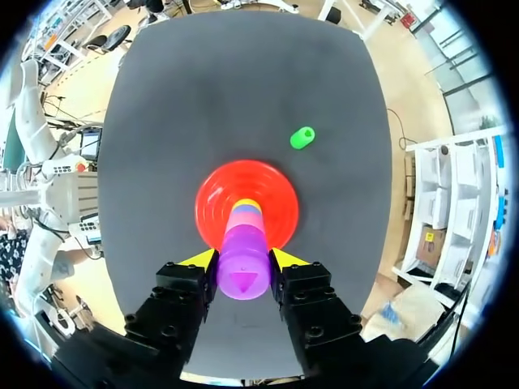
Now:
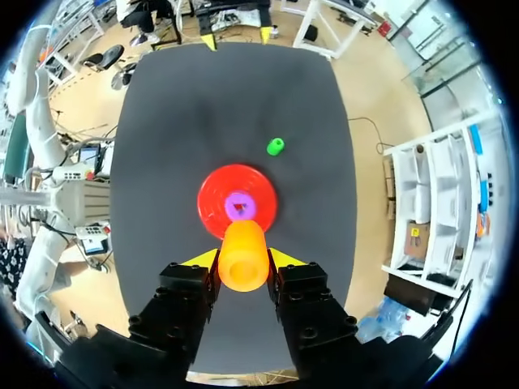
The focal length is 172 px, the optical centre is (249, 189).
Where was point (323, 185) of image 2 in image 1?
[354, 190]
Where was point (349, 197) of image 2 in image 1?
[381, 206]
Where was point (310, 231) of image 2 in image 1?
[333, 246]
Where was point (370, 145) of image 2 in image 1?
[394, 139]
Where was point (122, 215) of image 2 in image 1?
[112, 213]
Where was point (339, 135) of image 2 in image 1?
[376, 129]
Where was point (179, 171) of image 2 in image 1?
[175, 164]
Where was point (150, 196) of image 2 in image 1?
[141, 194]
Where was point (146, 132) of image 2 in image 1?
[138, 116]
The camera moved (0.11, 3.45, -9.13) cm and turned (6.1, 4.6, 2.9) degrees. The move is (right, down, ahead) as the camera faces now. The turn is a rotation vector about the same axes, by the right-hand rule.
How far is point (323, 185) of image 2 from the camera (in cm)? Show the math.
Match in image 1: (354, 190)
Lens distortion: too large to triangulate
Depth by eye ≈ 39.7 cm
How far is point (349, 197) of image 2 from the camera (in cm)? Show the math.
Match in image 1: (381, 206)
Lens distortion: too large to triangulate
Depth by eye ≈ 39.9 cm
